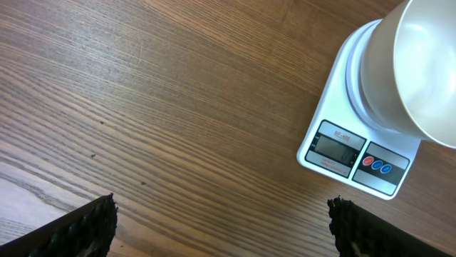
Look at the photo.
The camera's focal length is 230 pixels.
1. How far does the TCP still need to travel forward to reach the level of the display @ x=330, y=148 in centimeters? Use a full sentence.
The forward offset of the display @ x=330, y=148 from the gripper's fingertips along the approach axis is 17.4 cm.
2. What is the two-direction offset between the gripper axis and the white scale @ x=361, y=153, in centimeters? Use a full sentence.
The in-plane displacement from the gripper axis to the white scale @ x=361, y=153 amounts to 16.9 cm right and 8.4 cm down.
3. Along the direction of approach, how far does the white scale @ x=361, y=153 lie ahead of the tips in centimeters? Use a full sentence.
The white scale @ x=361, y=153 lies ahead of the gripper tips, along the gripper axis, by 17.7 cm.
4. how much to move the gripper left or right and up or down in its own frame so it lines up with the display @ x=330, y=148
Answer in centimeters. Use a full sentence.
Aligning the claw with the display @ x=330, y=148 in the gripper frame takes 12.6 cm right and 7.5 cm down.
